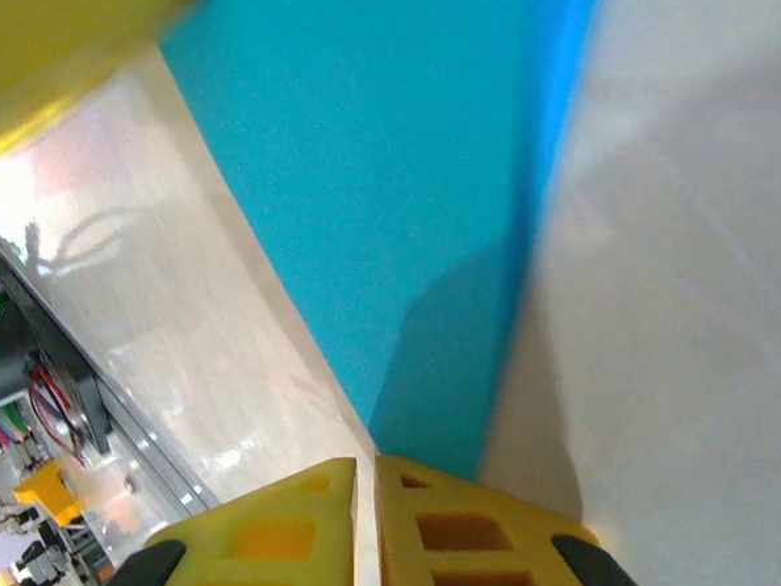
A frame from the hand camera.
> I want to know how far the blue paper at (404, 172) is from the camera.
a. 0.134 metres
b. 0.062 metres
b. 0.062 metres
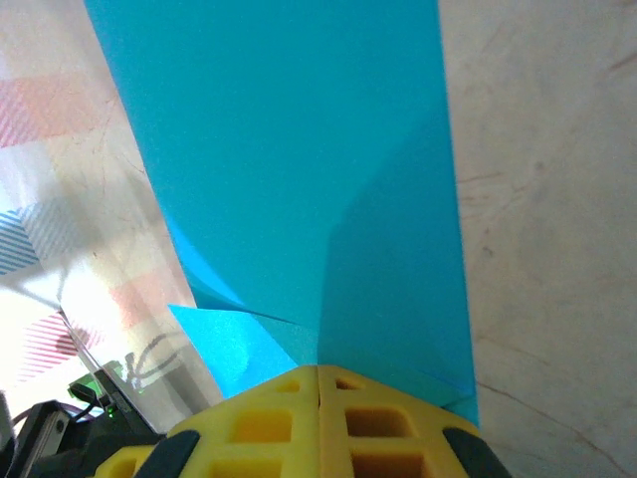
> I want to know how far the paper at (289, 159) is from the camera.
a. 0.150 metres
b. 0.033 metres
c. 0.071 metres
c. 0.071 metres
